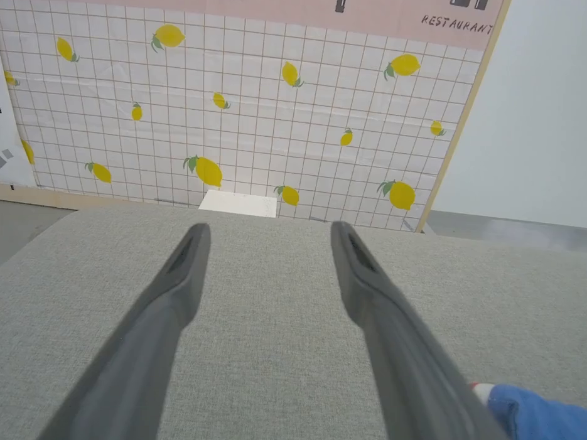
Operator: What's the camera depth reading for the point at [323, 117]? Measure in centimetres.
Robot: About 84.2 cm.
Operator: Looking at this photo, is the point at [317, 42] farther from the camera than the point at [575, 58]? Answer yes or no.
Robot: No.
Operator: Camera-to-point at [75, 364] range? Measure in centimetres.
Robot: About 21.3 cm.
